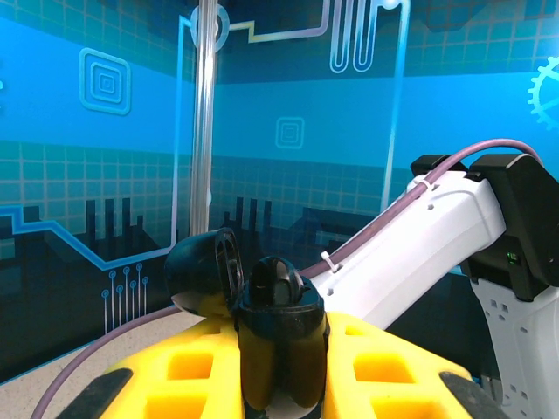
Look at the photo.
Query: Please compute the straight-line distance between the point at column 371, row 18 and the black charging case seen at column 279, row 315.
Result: 79.9 cm.
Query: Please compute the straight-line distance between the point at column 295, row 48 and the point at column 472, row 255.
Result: 66.8 cm.
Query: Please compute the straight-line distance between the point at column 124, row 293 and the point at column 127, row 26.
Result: 59.2 cm.
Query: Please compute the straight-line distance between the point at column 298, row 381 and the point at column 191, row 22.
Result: 97.9 cm.
